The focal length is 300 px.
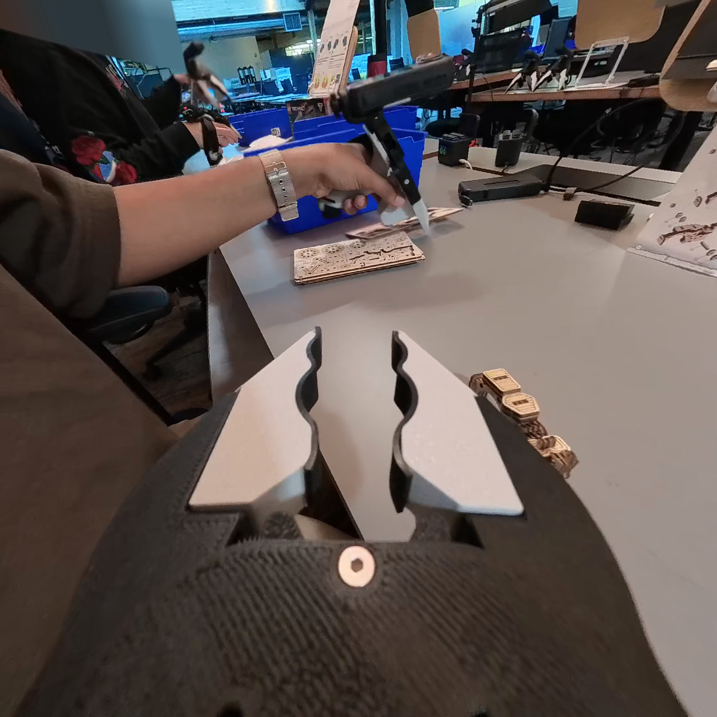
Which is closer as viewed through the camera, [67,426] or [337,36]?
[67,426]

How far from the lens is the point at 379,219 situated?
52.7 cm

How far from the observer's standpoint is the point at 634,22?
1.267 metres

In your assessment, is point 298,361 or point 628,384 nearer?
point 298,361

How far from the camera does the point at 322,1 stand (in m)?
4.839

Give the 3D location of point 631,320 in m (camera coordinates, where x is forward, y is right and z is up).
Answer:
(0.273, 0.247, 0.035)

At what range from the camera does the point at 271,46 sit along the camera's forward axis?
493.5 cm

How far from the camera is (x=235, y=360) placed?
0.841 m

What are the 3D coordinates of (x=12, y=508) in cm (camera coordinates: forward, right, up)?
(14.2, -16.3, -7.1)

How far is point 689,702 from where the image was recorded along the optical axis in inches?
4.58

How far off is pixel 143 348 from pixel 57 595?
1756 millimetres

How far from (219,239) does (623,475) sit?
414 mm

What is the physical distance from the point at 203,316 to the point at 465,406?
167.5cm

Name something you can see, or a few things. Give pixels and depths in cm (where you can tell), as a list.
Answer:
- table (543, 310): 29.8 cm
- partly built wooden model (524, 419)

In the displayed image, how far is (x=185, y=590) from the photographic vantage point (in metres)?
0.047

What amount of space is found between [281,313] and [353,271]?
10.8cm

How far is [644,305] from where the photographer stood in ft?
0.938

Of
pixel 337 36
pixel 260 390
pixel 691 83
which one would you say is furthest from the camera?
pixel 337 36
